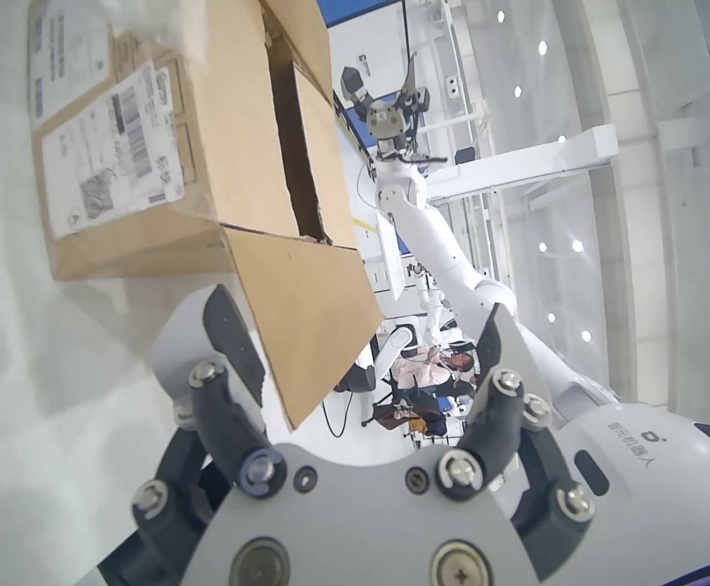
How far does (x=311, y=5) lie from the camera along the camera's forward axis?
1.084 ft

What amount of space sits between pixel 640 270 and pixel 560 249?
5.870 feet

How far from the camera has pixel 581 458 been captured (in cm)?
32.3

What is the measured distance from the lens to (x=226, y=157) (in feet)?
0.509

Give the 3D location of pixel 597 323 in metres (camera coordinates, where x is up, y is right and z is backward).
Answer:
(-0.799, 6.165, -6.668)

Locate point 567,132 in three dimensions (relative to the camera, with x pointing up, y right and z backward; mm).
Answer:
(3718, 4738, -5764)

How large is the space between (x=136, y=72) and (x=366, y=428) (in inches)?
120.38

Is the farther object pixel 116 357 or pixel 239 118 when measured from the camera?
pixel 116 357

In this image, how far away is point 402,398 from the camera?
276.0 centimetres

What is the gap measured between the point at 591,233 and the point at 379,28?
7.022m

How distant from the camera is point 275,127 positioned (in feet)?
0.762

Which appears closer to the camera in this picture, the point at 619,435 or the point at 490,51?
the point at 619,435

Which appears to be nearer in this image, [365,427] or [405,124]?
[405,124]

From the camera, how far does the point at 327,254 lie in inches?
11.55

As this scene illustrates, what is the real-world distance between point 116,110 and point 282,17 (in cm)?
22.3

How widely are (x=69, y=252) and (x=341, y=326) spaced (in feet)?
0.715

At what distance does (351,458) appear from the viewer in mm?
2268

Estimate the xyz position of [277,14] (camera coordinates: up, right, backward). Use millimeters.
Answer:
(284, -87, -249)

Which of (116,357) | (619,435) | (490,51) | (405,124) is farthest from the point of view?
(490,51)

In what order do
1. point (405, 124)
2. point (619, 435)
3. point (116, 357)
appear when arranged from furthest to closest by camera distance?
point (405, 124) > point (619, 435) > point (116, 357)

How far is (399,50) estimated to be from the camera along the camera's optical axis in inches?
117.78

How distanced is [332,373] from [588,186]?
8.917 m

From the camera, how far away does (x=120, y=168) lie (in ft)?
0.498
